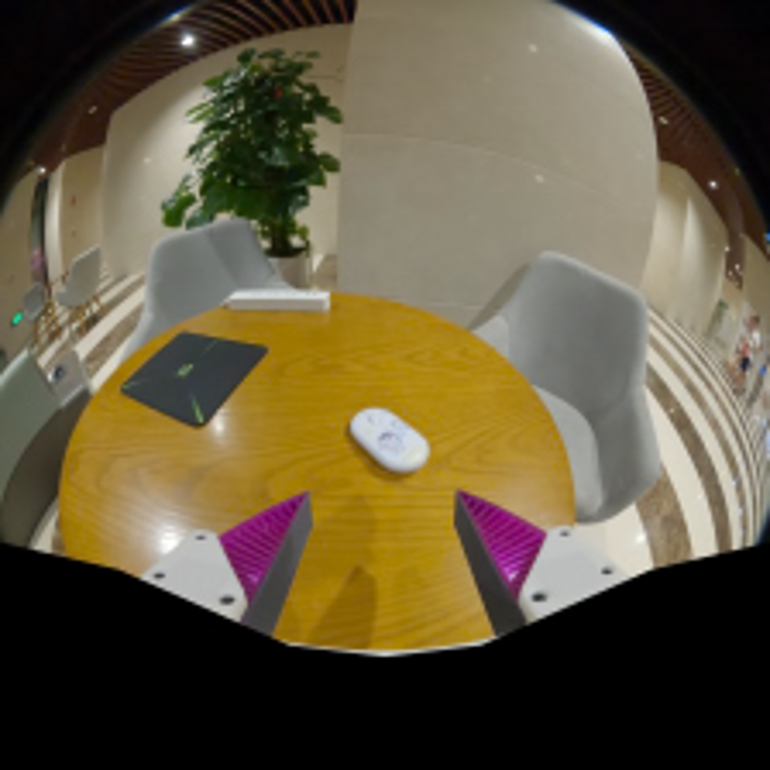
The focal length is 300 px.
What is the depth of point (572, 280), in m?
0.86
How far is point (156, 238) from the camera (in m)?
3.10
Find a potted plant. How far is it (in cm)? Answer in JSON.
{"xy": [259, 156], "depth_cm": 102.1}
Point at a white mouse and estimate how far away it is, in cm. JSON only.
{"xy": [390, 438], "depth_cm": 33.7}
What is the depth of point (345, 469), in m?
0.33
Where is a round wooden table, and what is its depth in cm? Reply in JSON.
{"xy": [207, 465], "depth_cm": 30.7}
